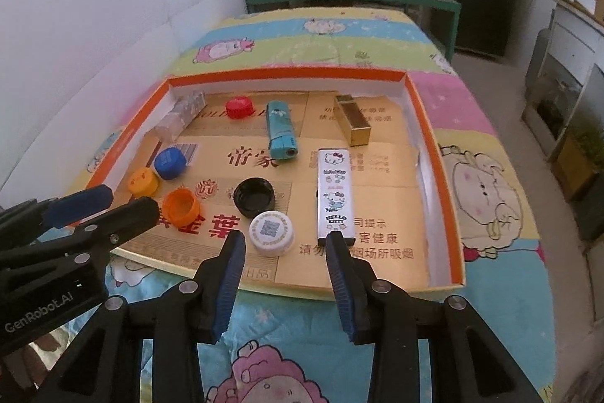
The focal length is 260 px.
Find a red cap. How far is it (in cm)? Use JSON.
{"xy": [240, 108], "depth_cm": 26.5}
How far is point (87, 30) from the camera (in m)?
0.240
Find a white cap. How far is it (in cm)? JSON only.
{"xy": [272, 234], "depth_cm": 16.5}
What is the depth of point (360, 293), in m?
0.076
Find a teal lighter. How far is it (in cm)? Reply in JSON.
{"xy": [279, 121], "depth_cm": 23.4}
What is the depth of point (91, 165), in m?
0.259
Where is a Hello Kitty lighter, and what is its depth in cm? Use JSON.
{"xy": [334, 181], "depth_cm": 18.6}
